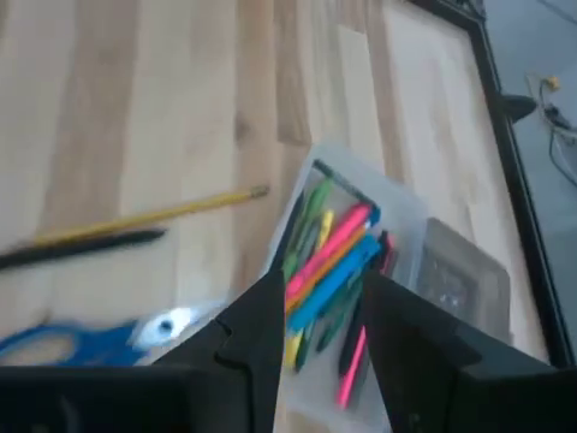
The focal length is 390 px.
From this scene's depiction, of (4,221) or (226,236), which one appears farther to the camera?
(226,236)

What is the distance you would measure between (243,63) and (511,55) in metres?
3.00

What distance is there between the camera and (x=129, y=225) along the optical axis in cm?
27.5

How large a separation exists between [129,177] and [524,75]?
3.15 m

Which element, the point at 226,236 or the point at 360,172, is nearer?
the point at 226,236

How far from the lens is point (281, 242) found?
32.5 centimetres

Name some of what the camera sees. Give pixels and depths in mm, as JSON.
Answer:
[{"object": "scissors", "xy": [82, 344], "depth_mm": 238}]

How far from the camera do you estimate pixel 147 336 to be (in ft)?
0.85

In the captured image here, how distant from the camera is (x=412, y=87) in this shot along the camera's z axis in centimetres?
50.5

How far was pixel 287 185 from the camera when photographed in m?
0.36

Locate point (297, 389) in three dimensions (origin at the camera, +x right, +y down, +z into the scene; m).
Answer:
(0.007, 0.129, 0.291)

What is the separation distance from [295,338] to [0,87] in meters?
0.27

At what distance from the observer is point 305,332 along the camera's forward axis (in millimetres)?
301

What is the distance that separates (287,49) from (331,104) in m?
0.07

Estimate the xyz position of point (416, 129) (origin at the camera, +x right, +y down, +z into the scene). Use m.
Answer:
(0.157, -0.107, 0.480)

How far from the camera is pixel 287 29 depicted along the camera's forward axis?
0.42 metres

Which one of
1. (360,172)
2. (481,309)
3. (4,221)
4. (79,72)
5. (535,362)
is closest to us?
(535,362)

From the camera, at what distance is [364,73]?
1.526 feet
